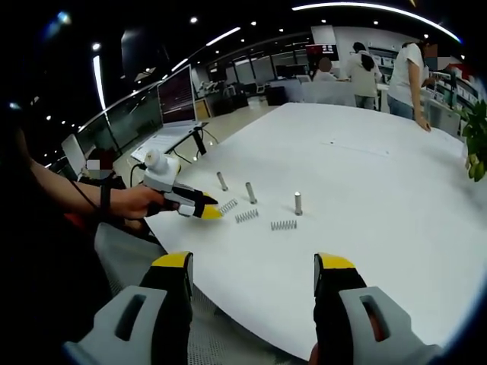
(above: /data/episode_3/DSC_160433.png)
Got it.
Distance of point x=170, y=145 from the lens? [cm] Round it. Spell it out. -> Fifty centimetres
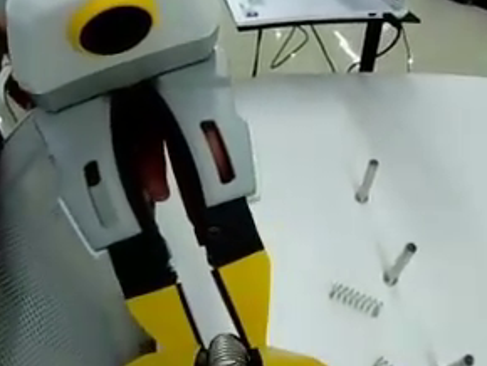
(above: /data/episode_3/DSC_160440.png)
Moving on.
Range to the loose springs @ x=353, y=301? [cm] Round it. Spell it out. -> Thirty-one centimetres
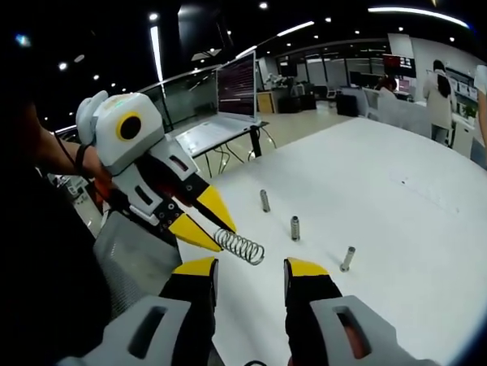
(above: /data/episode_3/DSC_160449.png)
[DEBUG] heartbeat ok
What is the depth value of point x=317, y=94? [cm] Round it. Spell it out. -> Four hundred fifty-nine centimetres
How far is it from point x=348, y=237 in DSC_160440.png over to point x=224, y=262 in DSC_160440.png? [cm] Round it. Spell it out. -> Twenty-six centimetres
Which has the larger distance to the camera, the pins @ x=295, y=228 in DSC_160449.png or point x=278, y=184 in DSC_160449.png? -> Point x=278, y=184 in DSC_160449.png
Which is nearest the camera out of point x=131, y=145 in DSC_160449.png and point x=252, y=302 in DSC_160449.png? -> Point x=131, y=145 in DSC_160449.png
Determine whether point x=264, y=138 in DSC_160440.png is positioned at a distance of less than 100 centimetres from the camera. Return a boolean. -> True
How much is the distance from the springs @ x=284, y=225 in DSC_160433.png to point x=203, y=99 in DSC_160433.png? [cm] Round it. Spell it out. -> Five hundred twenty-six centimetres
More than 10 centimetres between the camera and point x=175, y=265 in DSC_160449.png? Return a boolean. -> True
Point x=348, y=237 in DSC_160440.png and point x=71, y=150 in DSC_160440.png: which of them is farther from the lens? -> Point x=348, y=237 in DSC_160440.png
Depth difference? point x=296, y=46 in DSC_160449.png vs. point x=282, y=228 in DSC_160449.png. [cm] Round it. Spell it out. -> Three hundred seventy-seven centimetres
